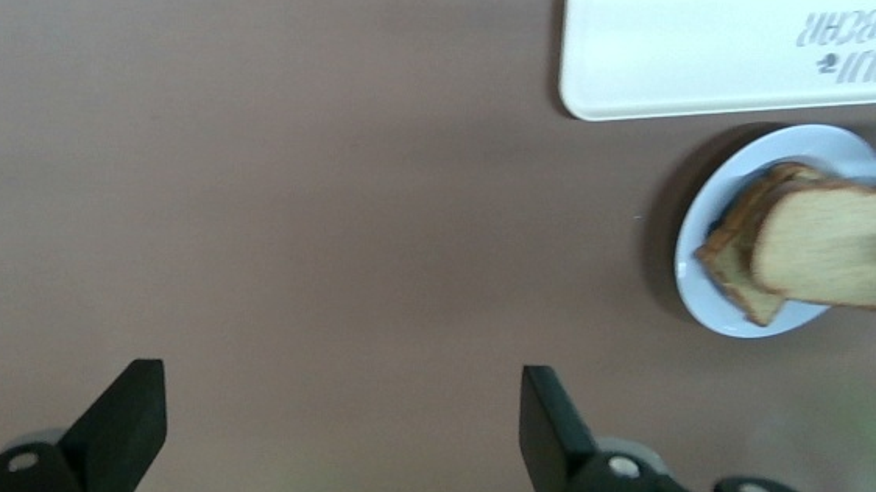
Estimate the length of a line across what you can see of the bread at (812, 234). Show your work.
Physical span ≈ 10.8 cm
Edges: (812, 184), (812, 301)
Apparent span = 301 - 184 = 117 px
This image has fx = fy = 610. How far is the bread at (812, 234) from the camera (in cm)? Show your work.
Distance = focal length × physical span / apparent span = 610 × 10.8 / 117 = 56.3 cm
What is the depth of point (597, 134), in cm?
53.8
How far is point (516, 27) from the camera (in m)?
0.49
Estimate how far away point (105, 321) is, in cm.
51.2
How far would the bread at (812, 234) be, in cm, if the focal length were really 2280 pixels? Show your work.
Distance = focal length × physical span / apparent span = 2280 × 10.8 / 117 = 210.5 cm
